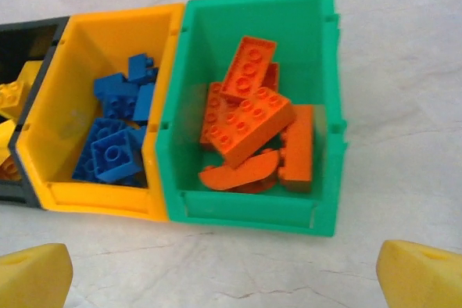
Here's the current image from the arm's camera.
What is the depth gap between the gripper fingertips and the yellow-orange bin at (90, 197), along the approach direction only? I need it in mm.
137 mm from the fingertips.
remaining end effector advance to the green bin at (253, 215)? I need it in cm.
Approximately 10.3 cm.
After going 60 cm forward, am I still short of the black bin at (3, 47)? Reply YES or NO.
NO
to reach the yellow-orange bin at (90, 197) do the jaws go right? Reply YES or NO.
NO
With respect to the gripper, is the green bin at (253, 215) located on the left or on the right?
Right, judging by the image.
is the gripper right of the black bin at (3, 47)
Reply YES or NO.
YES
